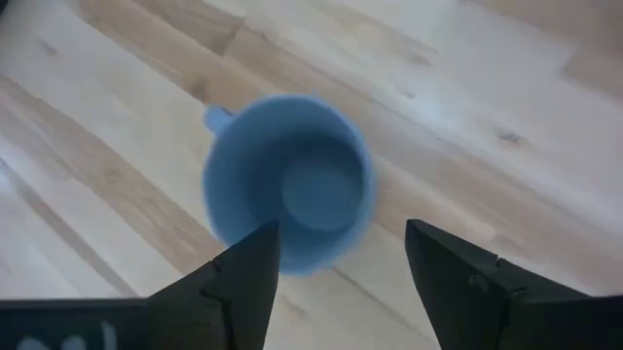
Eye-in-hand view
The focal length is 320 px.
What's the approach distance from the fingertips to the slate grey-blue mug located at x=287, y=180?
~13.7 centimeters
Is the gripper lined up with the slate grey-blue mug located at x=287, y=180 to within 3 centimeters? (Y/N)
N
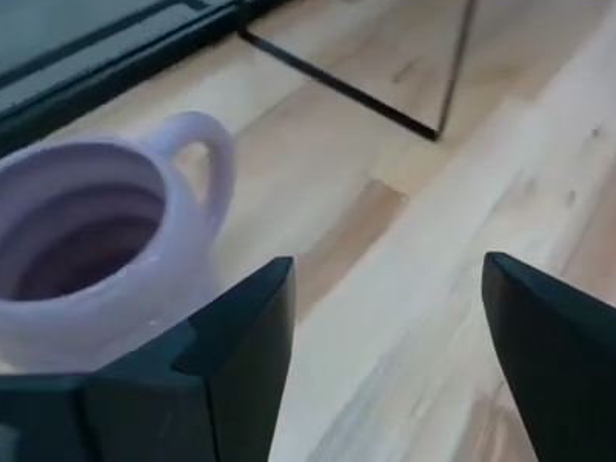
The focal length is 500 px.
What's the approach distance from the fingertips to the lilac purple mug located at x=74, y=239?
~9.9 centimeters
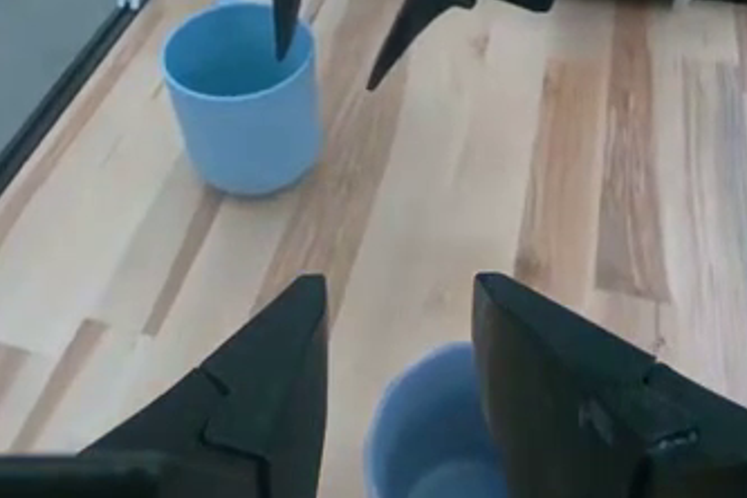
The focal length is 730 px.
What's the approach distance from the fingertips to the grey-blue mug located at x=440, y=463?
~16.4 centimeters
